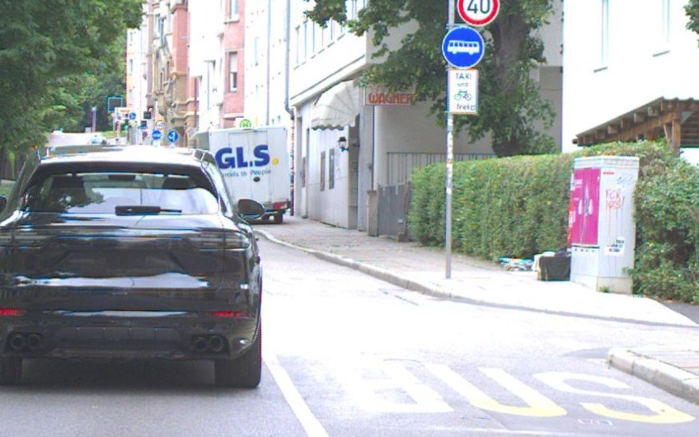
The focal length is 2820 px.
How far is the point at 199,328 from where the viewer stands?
18294 mm

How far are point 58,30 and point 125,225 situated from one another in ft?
159

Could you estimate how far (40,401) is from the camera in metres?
18.2

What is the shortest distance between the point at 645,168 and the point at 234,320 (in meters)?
20.4

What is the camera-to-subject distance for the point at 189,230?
18332mm

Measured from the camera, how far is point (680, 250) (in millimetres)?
37029

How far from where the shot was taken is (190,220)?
18.3 meters

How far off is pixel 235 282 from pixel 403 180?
166 feet

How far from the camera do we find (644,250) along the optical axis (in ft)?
124

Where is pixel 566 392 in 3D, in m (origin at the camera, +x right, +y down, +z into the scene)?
(1.57, 1.25, 20.50)

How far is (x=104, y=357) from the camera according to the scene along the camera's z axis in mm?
18343

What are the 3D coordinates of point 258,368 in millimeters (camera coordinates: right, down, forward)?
(-611, 993, 18866)

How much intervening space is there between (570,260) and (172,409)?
22.5m

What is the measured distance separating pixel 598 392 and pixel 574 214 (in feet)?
72.9

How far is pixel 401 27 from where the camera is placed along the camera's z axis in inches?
2407

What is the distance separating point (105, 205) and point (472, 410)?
277 centimetres

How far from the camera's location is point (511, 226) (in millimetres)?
48443

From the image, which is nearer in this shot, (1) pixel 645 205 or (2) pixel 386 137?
(1) pixel 645 205

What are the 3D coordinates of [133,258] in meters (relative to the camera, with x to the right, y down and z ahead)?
(-1.39, 0.26, 18.19)
